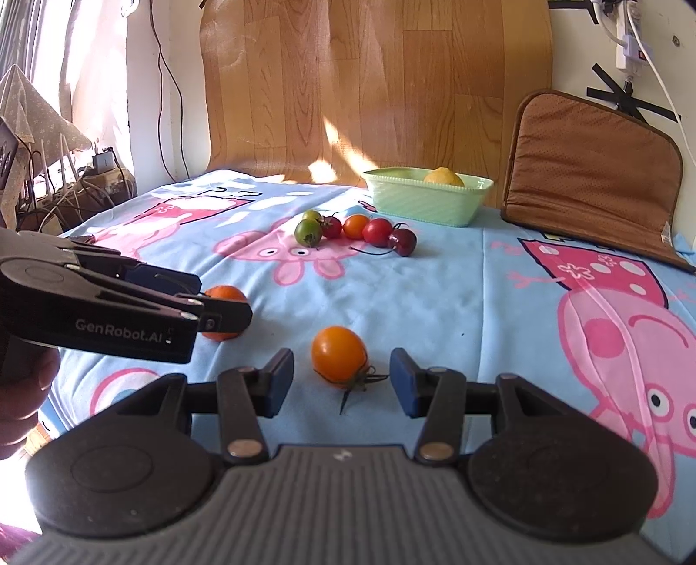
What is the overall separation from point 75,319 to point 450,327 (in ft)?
0.671

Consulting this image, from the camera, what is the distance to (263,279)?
26.7cm

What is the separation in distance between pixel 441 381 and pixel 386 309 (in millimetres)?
140

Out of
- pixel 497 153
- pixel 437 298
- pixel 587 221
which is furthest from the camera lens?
pixel 497 153

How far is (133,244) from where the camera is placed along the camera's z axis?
0.349 metres

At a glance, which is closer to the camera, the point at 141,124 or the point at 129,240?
the point at 129,240

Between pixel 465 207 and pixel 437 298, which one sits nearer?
pixel 437 298

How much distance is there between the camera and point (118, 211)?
19.16 inches

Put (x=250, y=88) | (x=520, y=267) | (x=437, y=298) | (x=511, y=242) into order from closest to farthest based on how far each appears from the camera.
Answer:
(x=437, y=298) → (x=520, y=267) → (x=511, y=242) → (x=250, y=88)

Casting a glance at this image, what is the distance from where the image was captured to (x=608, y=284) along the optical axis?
0.245 meters

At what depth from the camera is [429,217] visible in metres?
0.398

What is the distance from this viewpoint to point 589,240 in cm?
35.0

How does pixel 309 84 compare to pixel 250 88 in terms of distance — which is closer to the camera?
pixel 309 84

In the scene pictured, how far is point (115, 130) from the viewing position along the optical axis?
0.644 metres

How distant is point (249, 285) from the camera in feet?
0.845

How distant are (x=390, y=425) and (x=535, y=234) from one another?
1.165 ft

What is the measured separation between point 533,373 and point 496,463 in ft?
0.483

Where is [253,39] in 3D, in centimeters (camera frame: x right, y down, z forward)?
(-19.2, -52.9, 54.8)

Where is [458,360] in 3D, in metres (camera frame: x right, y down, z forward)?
(0.070, 0.048, 0.180)

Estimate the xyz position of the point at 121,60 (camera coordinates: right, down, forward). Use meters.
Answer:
(-0.559, -0.561, 0.535)

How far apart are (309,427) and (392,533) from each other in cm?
11.6

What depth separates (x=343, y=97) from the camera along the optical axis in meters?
0.554

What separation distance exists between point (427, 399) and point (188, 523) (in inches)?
2.92
